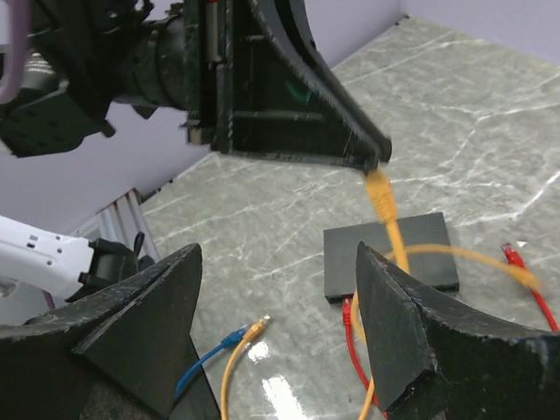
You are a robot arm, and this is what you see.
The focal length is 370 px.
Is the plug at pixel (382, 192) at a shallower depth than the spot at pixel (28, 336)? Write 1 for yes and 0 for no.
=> 0
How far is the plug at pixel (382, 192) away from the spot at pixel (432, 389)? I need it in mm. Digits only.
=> 139
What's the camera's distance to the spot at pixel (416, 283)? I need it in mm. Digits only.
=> 100
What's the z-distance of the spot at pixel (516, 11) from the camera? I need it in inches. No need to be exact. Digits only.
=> 23
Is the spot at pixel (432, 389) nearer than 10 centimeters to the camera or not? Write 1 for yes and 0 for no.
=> 1
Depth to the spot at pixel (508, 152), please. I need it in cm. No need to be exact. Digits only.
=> 51
